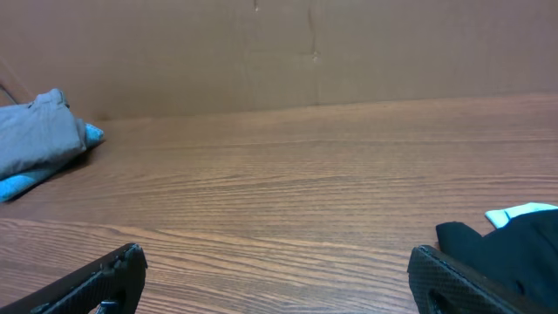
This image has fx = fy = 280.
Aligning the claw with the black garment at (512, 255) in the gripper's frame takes 20 centimeters right and 11 centimeters down.
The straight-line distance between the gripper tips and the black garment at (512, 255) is 25 centimeters.
